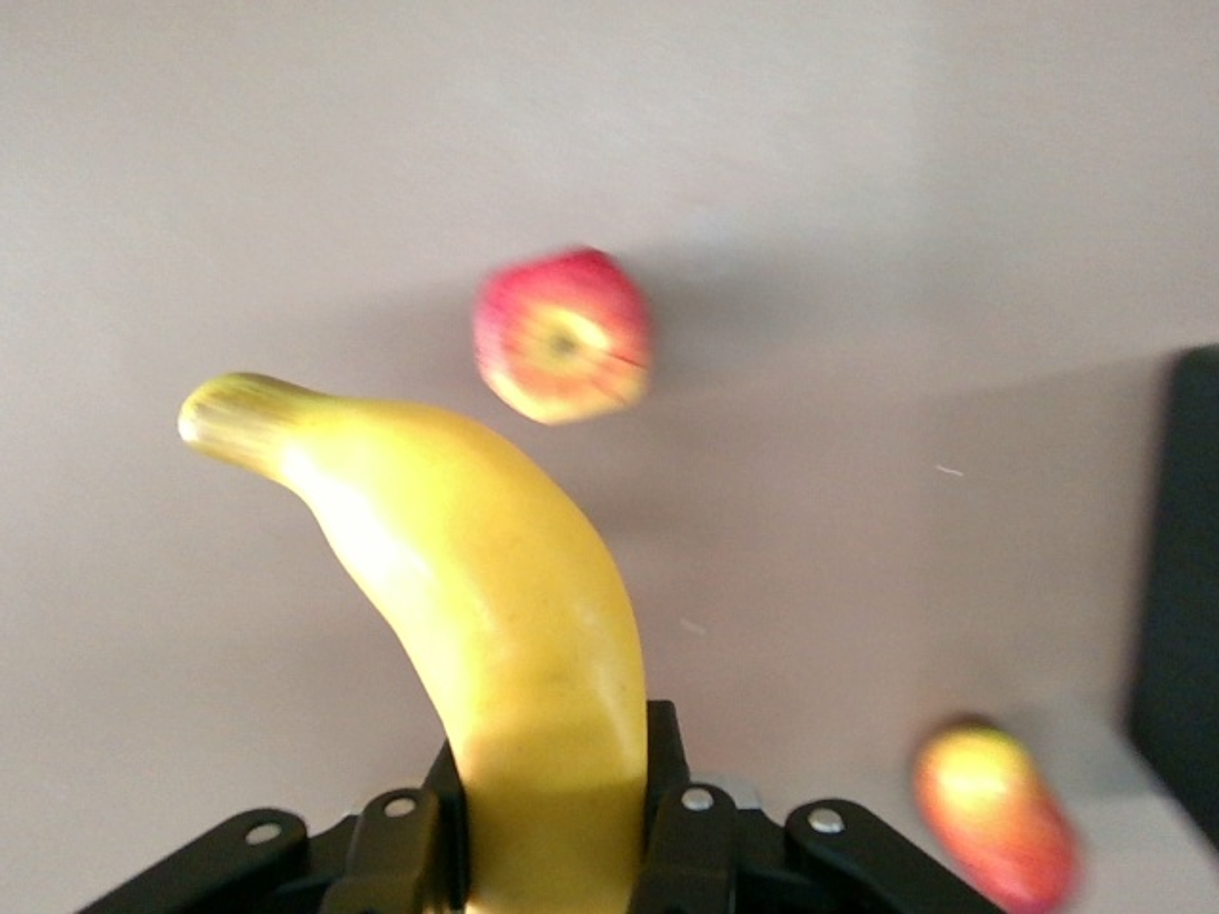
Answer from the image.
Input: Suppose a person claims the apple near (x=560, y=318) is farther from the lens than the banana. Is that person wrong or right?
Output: right
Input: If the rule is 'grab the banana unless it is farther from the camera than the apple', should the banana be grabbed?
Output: yes
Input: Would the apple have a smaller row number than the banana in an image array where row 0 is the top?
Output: yes
